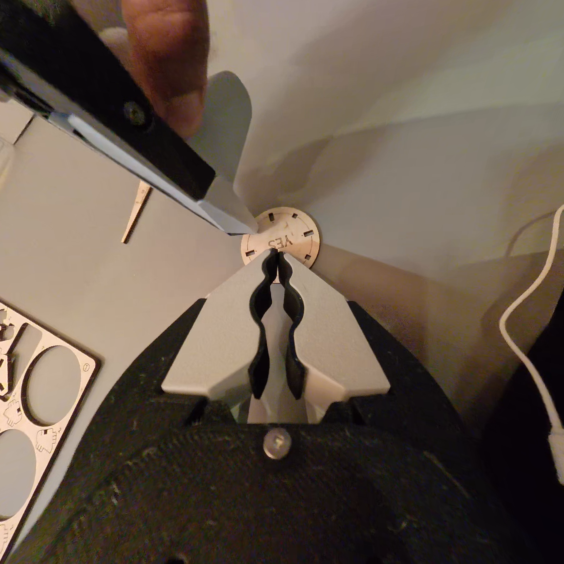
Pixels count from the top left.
Going by depth from the camera, is the surface at <511, 515> the nearer one relative to the long wooden stick @ <135, 213>?
A. Yes
B. No
A
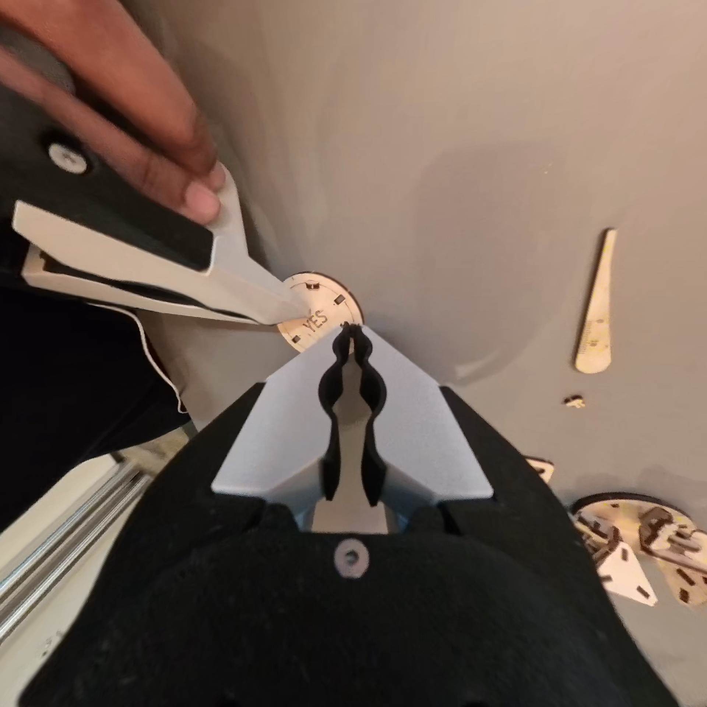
Going by depth from the camera, is the surface at <143, 131> the nearer one relative to the long wooden stick @ <597, 306>?
A. Yes
B. No
A
